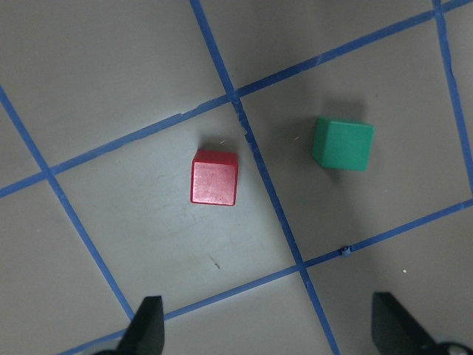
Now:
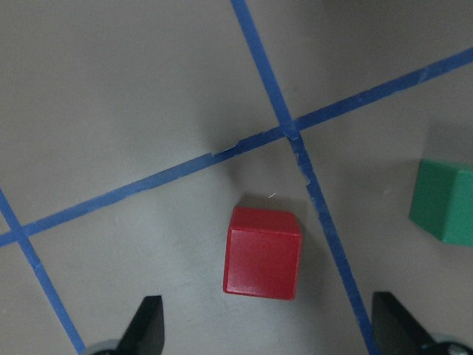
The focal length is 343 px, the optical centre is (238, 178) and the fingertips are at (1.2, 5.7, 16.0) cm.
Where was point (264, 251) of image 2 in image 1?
[216, 175]
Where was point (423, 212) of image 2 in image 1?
[316, 150]
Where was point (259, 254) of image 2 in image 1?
[212, 177]
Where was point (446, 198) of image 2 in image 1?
[324, 139]
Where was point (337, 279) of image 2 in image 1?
[266, 197]
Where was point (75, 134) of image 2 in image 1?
[87, 101]
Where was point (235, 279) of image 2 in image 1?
[197, 193]
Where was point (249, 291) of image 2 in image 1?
[206, 201]
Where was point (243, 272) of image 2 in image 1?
[202, 188]
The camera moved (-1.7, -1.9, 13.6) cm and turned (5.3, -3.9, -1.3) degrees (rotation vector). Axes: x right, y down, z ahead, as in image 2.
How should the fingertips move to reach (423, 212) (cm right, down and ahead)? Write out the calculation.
Same point in image 1: (316, 150)
Lens distortion: small
Corrected for the turn = (316, 150) rotated by (-5.3, 3.9, 1.3) degrees = (341, 184)
Disparity in x = 341 - 423 = -82 px
Pixels from centre = 341 - 238 = 103 px
Depth = (focal length * move right - pixels from centre * move ahead) / disparity = (343 * (-1.7) - 103 * 13.6) / (-82) = (-583.1 - 1400.8) / (-82) = -1983.9 / (-82) = 24.2 cm
Right of the camera = (x - centre x) * depth / focal length = (423 - 238) * 24.2 / 343 = 13.1 cm
Down from the camera = (y - centre y) * depth / focal length = (212 - 178) * 24.2 / 343 = 2.4 cm
Offset = (right, down, depth) - fingertips = (13.1, 2.4, 24.2) - (1.2, 5.7, 16.0) = (11.9, -3.3, 8.2) cm
Between the fingers? no
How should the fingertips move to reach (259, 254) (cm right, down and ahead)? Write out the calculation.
Same point in image 1: (212, 177)
Lens distortion: small
Corrected for the turn = (212, 177) rotated by (-5.3, 3.9, 1.3) degrees = (235, 208)
Disparity in y = 208 - 254 = -46 px
Pixels from centre = 208 - 178 = 30 px
Depth = (focal length * move down - pixels from centre * move ahead) / disparity = (343 * (-1.9) - 30 * 13.6) / (-46) = (-651.7 - 408) / (-46) = -1059.7 / (-46) = 23.0 cm
Right of the camera = (x - centre x) * depth / focal length = (259 - 238) * 23.0 / 343 = 1.4 cm
Down from the camera = (y - centre y) * depth / focal length = (254 - 178) * 23.0 / 343 = 5.1 cm
Offset = (right, down, depth) - fingertips = (1.4, 5.1, 23.0) - (1.2, 5.7, 16.0) = (0.2, -0.6, 7.0) cm
Between the fingers? no
